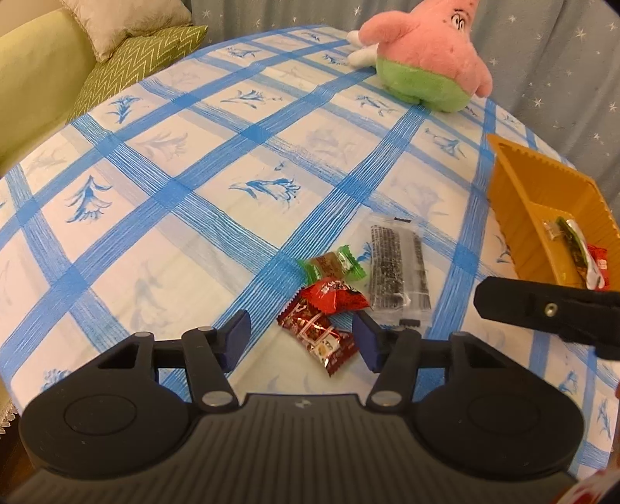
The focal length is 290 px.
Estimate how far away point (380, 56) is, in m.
0.341
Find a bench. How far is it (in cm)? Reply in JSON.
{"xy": [174, 202], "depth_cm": 21.6}
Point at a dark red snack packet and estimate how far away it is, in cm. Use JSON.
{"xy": [318, 341], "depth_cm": 16.0}
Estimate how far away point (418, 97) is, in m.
0.360
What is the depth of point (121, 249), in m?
0.185
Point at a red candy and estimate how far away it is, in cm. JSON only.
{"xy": [334, 296], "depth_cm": 16.6}
